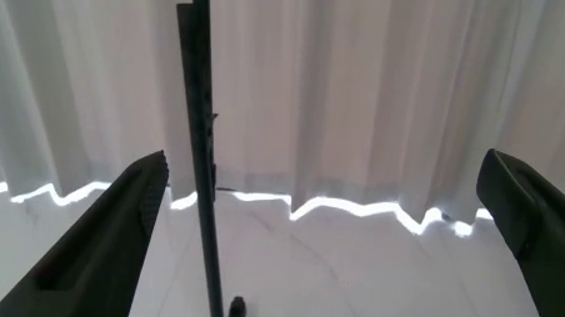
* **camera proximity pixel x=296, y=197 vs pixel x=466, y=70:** pixel x=466, y=70
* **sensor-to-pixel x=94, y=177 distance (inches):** 56.0
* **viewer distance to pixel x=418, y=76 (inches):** 46.5
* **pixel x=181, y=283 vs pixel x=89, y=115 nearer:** pixel x=181, y=283
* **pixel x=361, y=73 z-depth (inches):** 46.6
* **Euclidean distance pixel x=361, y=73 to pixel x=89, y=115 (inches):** 33.8
